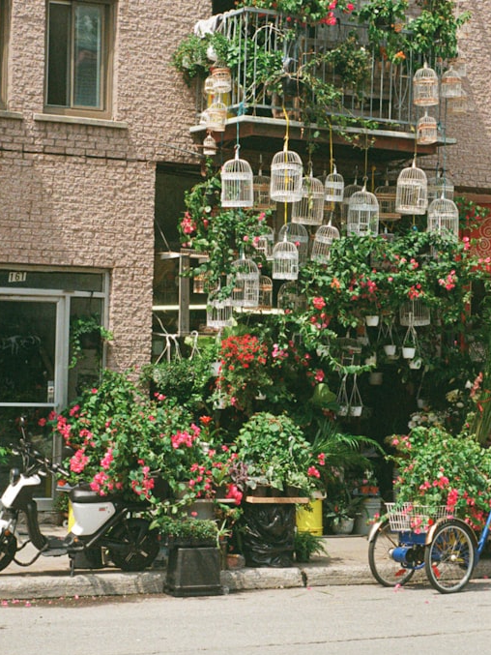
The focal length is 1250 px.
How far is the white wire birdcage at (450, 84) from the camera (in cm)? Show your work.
Endpoints: (451, 66), (451, 99)
Physical size ≈ 40.1 cm
Size in pixels = 99 - 66 = 33 px
Depth = focal length × physical size / size in pixels = 1250 × 40.1 / 33 = 1518.9 cm
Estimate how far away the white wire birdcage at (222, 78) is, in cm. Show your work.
Endpoints: (220, 66), (220, 93)
Physical size ≈ 30.4 cm
Size in pixels = 93 - 66 = 27 px
Depth = focal length × physical size / size in pixels = 1250 × 30.4 / 27 = 1407.4 cm
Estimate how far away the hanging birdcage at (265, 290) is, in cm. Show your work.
Endpoints: (266, 275), (265, 309)
Physical size ≈ 37.9 cm
Size in pixels = √((266 - 265)² + (309 - 275)²) = 34 px
Depth = focal length × physical size / size in pixels = 1250 × 37.9 / 34 = 1393.4 cm
